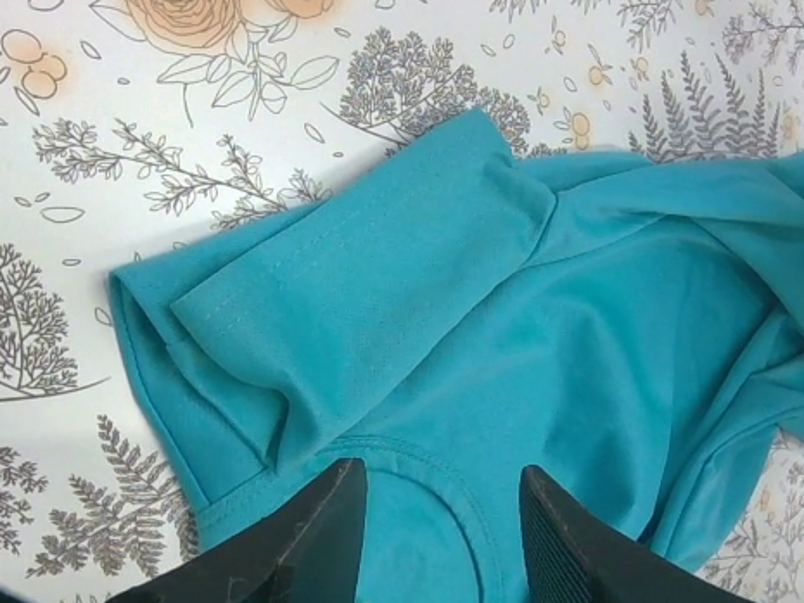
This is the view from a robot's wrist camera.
Tell me the sideways offset of the teal cloth seen at (616, 322) relative to the end effector. -> That's 85 millimetres to the right.
What advance is still needed to bring the fingertips level with the teal cloth seen at (616, 322)? -> Close to 159 millimetres.
